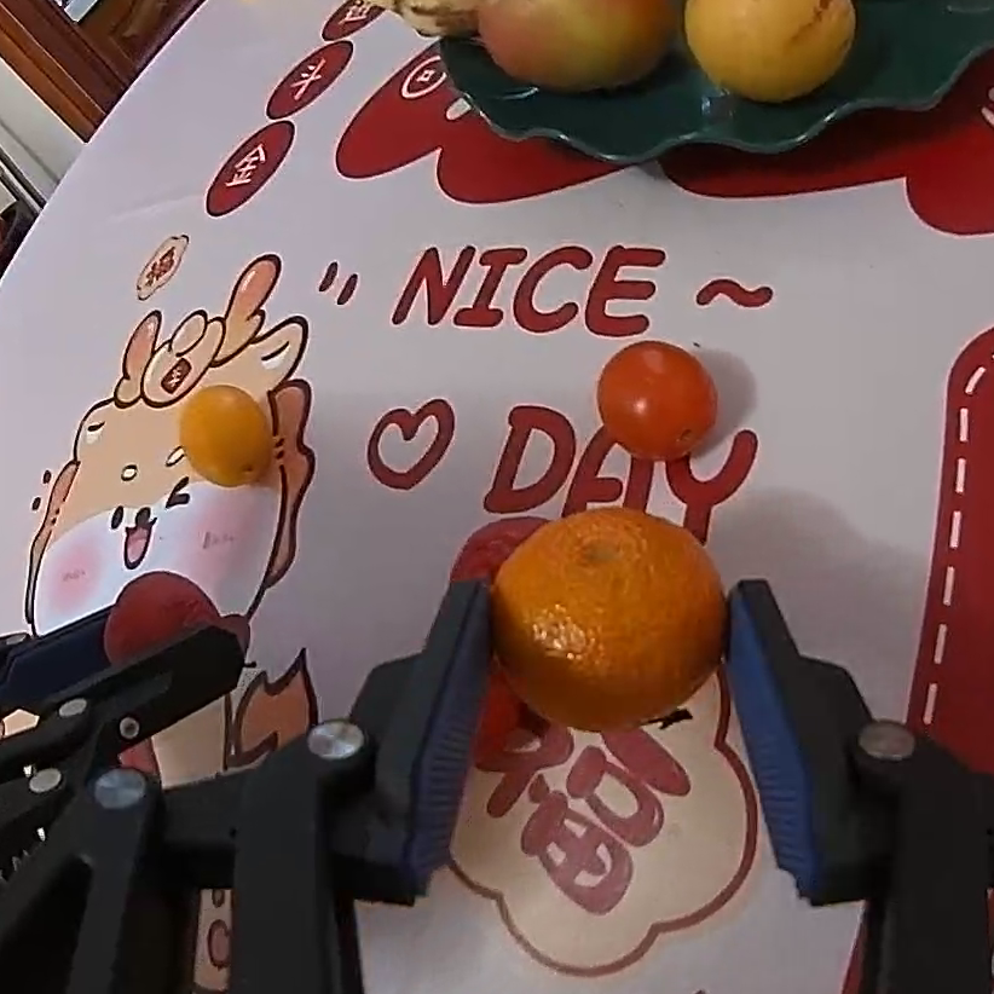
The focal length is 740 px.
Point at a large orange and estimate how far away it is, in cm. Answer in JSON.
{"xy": [607, 608], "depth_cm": 10.8}
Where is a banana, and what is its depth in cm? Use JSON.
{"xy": [439, 3], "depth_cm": 25.6}
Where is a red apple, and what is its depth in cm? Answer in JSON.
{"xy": [574, 13], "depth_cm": 21.2}
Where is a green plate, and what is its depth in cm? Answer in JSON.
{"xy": [923, 29], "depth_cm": 21.6}
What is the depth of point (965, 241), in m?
0.186
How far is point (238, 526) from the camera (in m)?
0.223
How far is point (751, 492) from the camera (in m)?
0.175
